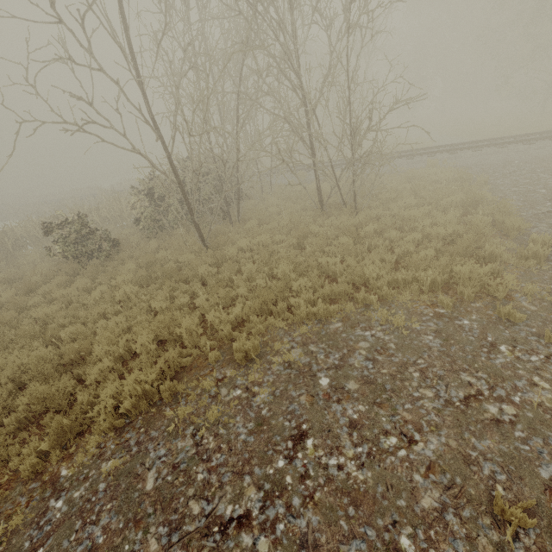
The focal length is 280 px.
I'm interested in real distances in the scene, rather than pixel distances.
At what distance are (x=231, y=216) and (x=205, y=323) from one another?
8.09m

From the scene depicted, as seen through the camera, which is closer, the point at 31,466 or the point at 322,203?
the point at 31,466

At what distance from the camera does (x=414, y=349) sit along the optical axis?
192 inches

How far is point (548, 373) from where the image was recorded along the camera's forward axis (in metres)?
4.04

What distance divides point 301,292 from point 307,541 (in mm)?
4678

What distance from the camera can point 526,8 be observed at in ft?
56.0

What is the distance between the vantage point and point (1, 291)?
10.4 metres

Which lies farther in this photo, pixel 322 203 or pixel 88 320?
pixel 322 203

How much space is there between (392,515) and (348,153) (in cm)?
2350

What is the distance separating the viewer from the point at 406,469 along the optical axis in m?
3.35

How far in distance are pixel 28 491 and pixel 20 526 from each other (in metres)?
0.48

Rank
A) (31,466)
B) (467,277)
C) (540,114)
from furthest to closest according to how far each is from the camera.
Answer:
1. (540,114)
2. (467,277)
3. (31,466)

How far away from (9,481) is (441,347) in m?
7.23

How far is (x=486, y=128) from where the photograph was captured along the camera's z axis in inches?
874

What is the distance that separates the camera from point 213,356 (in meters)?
5.48

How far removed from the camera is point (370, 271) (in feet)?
22.1

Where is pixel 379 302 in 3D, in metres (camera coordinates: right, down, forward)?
(2.34, 0.59, 6.21)

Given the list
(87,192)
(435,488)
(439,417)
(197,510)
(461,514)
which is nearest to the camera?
(461,514)

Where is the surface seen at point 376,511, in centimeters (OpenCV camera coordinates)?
(112, 262, 306)

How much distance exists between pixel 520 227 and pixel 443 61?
33.2 metres

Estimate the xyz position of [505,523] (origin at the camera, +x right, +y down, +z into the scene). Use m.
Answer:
(2.33, 2.50, 2.79)

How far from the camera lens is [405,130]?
33.5 meters

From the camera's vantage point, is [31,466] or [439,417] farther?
[31,466]
